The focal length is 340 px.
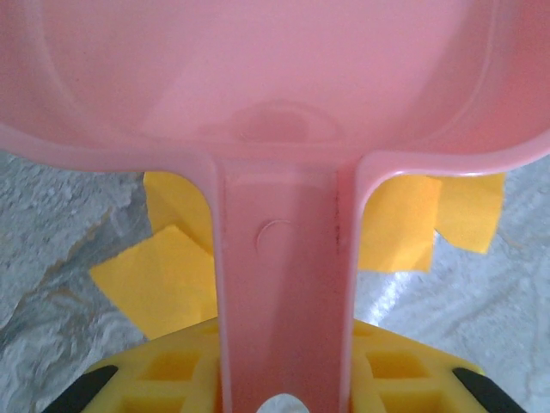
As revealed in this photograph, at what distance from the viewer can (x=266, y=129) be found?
0.297 feet

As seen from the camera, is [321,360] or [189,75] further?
[189,75]

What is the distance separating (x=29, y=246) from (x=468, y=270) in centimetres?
21.4

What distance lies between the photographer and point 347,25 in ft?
0.296

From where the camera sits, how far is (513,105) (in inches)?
3.03

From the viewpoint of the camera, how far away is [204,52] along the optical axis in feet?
0.289

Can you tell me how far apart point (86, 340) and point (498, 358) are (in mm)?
210

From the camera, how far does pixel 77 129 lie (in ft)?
0.266

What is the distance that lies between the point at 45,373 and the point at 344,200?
0.188 m

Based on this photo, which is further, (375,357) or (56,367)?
(56,367)

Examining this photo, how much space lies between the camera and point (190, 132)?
0.295ft

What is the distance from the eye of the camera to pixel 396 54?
0.301 feet

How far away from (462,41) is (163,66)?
0.265 ft

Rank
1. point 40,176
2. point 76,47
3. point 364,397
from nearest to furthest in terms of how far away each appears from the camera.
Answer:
1. point 364,397
2. point 76,47
3. point 40,176

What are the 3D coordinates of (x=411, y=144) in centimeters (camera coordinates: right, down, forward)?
(3.5, -1.6, 8.9)

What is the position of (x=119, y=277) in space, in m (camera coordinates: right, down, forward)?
(-0.077, 0.034, 0.161)

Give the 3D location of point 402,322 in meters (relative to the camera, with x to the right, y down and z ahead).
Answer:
(0.062, 0.058, 0.170)

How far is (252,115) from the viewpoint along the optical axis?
90 millimetres

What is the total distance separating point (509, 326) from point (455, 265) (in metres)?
0.045

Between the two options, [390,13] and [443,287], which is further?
[443,287]

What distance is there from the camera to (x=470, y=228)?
0.541 feet

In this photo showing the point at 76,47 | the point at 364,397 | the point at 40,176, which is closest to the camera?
the point at 364,397

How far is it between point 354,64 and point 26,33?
0.082 m
